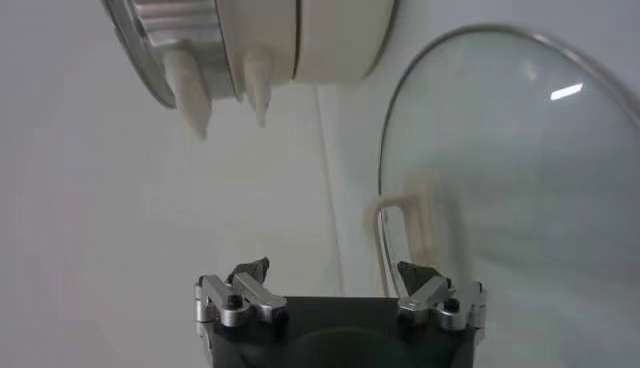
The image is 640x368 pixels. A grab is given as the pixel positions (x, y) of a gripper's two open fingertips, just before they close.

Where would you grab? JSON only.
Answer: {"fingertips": [[407, 182], [444, 257]]}

